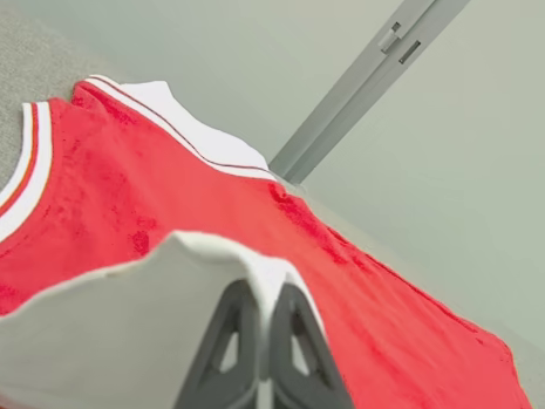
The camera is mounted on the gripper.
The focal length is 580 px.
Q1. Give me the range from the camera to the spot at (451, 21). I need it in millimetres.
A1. 760 mm.

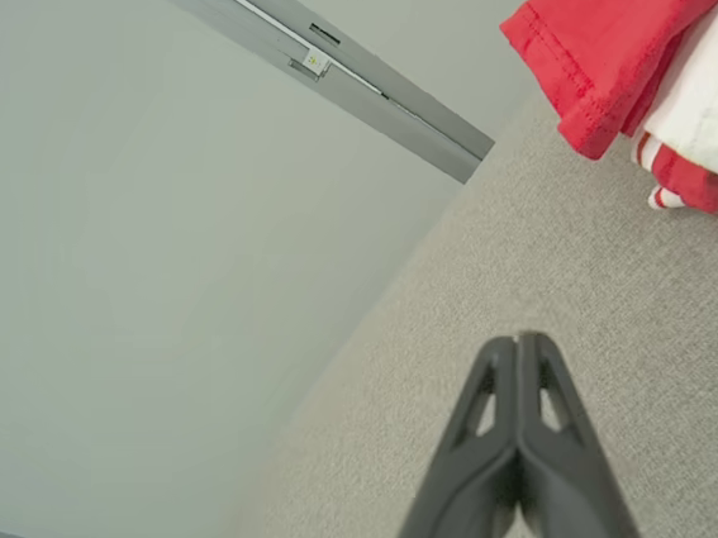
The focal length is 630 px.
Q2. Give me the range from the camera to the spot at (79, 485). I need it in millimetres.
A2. 1071 mm.

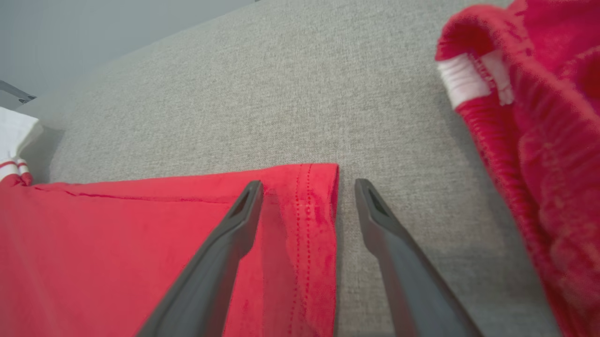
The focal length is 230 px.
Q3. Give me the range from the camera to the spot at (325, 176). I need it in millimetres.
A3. 104 mm.

